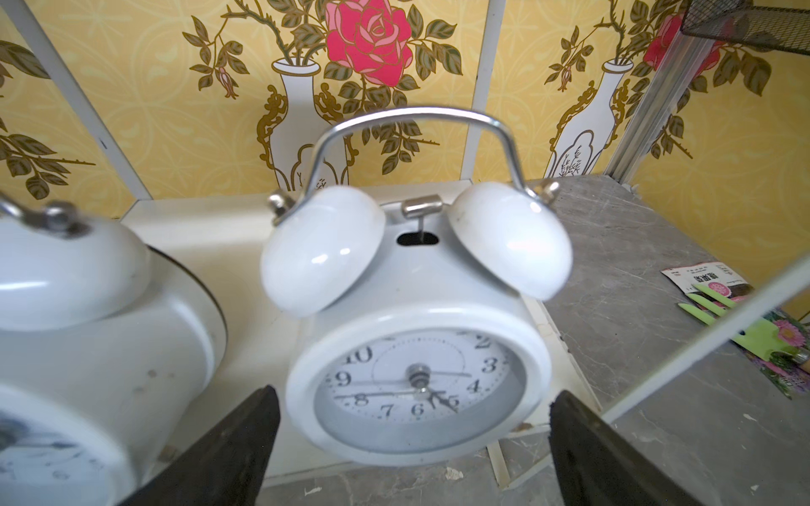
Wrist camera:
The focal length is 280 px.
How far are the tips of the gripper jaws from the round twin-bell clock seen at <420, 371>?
Close to 1.6 cm.
